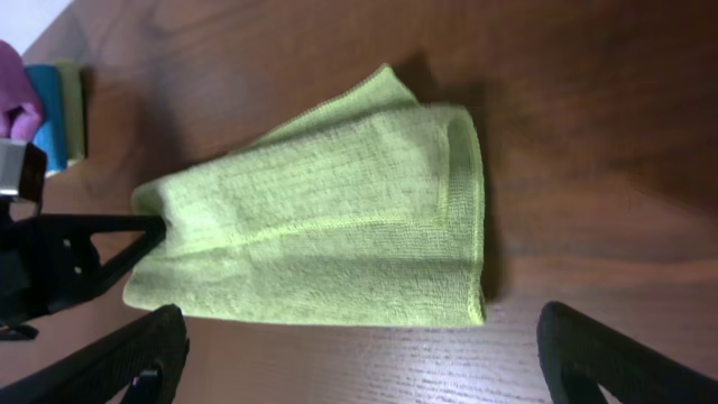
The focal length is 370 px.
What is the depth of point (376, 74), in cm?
19.5
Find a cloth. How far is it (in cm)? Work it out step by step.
Location: (325, 223)
Opposite edges: (303, 115), (303, 323)
Size in the image = 323 - 115 = 208 px
Real size ~ 12.5 cm
Distance from the camera = focal length * real size / size in the image = 370 * 12.5 / 208 = 22.2 cm
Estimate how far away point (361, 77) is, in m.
0.206
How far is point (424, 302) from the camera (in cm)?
16.8
